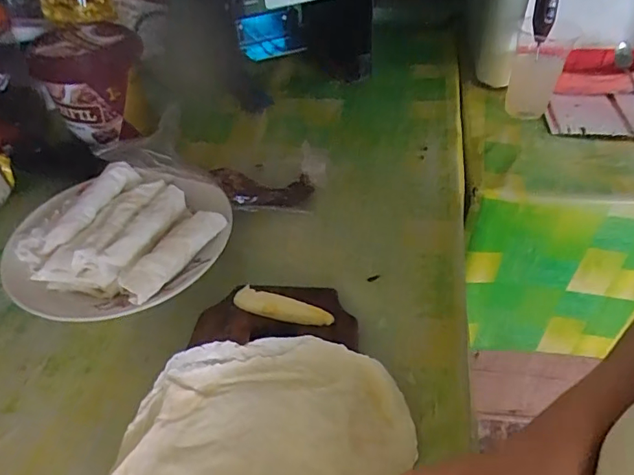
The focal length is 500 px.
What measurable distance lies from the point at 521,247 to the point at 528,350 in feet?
0.71

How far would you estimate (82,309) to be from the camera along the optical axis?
1.438 feet

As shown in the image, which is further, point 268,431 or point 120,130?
point 120,130

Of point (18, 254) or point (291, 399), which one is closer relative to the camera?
point (291, 399)

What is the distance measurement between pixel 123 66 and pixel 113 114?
0.206ft

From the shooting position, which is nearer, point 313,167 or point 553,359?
point 313,167

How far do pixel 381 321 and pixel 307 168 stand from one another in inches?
8.60

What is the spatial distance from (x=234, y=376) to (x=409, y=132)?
0.46 metres

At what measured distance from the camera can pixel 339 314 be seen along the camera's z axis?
42.4cm

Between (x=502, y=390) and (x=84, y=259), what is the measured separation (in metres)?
0.71

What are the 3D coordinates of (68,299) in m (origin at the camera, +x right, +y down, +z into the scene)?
(-0.221, 0.055, 0.457)

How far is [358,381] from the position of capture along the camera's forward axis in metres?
0.36

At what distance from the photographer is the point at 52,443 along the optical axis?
368mm

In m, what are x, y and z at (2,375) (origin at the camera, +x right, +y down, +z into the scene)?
(-0.254, 0.112, 0.417)

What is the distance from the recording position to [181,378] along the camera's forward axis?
0.38 m

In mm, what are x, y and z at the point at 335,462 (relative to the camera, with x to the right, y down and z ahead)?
(13, 151, 332)

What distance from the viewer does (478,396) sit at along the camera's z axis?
876mm

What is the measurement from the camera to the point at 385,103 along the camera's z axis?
81.8cm

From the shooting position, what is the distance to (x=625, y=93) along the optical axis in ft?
2.41

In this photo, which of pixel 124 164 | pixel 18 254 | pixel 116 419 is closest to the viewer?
pixel 116 419

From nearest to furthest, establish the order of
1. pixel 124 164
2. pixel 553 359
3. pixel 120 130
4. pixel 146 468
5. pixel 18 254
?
pixel 146 468 → pixel 18 254 → pixel 124 164 → pixel 120 130 → pixel 553 359

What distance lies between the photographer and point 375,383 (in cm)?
36.5

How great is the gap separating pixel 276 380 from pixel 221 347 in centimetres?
4.9
